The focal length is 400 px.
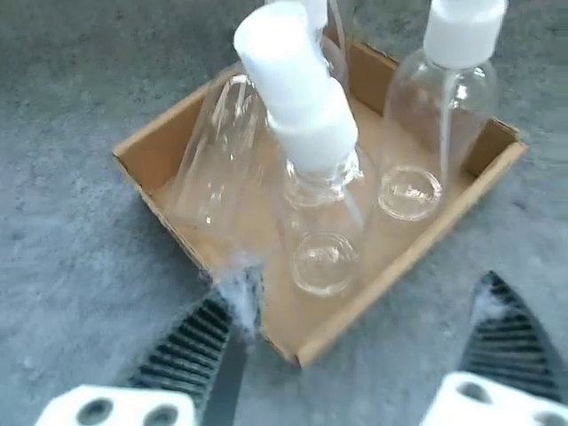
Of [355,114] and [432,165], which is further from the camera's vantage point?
[355,114]

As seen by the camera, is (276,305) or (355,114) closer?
(276,305)

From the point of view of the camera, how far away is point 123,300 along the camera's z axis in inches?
8.88

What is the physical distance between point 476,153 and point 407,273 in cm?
7.6

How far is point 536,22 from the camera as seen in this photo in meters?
0.28

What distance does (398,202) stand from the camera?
0.735ft

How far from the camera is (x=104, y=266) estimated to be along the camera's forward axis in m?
0.24

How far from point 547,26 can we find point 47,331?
1.234 feet

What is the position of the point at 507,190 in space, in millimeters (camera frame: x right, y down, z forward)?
(126, -13, 226)

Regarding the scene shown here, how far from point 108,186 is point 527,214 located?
0.25 meters

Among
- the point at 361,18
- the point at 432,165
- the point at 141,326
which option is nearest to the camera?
the point at 432,165

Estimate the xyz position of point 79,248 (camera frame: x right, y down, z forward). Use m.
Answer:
(-0.124, 0.022, 0.245)

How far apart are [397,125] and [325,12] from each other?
0.184 ft

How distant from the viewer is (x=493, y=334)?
8.3 cm

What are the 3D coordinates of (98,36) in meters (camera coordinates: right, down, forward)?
(-0.156, -0.148, 0.339)

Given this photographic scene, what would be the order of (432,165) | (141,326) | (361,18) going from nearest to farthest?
(432,165) < (141,326) < (361,18)

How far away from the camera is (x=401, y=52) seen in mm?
285

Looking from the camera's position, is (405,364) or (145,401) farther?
(405,364)

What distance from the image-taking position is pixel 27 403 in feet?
0.68

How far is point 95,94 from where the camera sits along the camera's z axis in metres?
0.31

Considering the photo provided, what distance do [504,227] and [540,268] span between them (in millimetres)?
27

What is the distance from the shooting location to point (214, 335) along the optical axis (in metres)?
0.10

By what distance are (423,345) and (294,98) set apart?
14.6cm
